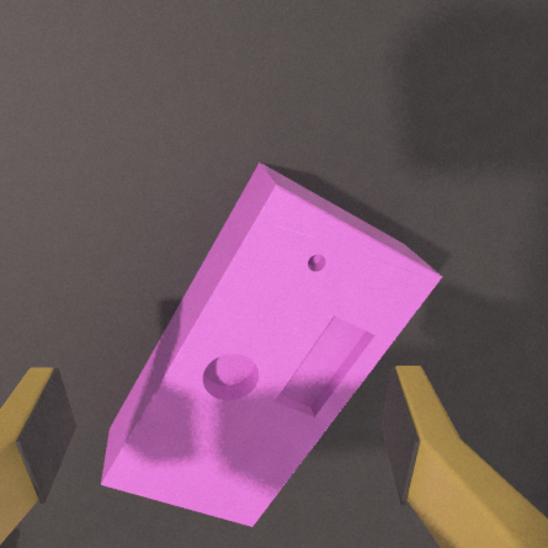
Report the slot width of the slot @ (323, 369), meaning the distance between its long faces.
0.015 m.
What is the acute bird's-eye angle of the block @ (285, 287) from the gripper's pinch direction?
58 deg.
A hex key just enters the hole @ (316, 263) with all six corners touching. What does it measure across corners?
0.005 m.
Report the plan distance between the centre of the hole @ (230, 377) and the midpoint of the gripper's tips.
0.014 m.
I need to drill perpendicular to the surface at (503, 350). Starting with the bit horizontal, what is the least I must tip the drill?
90 deg.
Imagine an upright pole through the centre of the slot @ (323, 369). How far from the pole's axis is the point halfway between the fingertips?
0.034 m.
